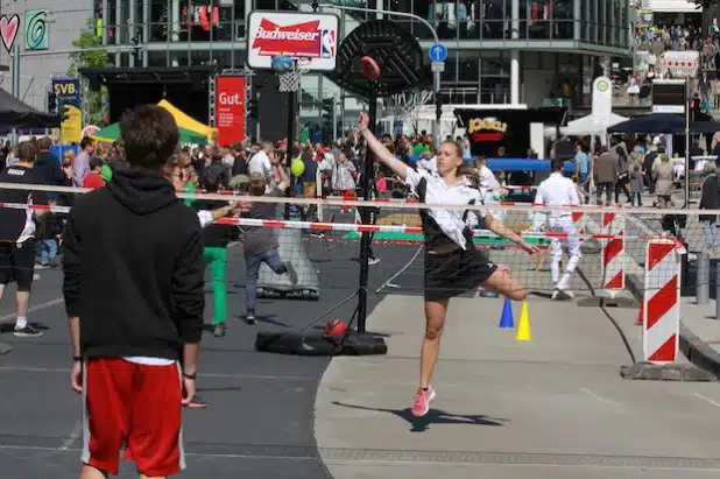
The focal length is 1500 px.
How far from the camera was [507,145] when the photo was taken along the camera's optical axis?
46500mm

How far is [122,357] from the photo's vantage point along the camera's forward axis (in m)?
5.55

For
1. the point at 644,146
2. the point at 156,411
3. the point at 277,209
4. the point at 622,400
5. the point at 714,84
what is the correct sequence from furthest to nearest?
the point at 714,84, the point at 644,146, the point at 277,209, the point at 622,400, the point at 156,411

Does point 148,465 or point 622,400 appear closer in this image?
point 148,465

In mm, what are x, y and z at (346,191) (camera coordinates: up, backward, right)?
(1041, -32781, -292)

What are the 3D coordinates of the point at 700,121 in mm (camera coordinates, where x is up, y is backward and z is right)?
(2379, -30422, 6889)

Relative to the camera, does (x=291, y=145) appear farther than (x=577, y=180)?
No

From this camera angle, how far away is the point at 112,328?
5562 millimetres

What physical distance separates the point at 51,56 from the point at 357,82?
2487 inches

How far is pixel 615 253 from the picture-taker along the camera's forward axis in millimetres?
18188

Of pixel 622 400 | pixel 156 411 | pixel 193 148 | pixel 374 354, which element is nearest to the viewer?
pixel 156 411

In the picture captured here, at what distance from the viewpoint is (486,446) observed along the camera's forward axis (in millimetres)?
9359

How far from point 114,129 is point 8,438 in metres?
26.7

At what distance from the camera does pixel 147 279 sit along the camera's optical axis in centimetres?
555

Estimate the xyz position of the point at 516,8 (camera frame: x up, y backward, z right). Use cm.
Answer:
(1049, -6844, 713)

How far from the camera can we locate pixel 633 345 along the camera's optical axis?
14.6 meters

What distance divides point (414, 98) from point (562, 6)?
12048mm

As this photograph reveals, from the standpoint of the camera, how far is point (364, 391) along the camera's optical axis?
11422 mm

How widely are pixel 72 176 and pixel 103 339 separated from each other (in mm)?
20628

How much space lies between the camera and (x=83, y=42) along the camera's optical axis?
64.6m

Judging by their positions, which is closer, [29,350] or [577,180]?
[29,350]

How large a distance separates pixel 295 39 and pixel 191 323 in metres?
20.2

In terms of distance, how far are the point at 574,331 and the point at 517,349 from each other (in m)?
1.65
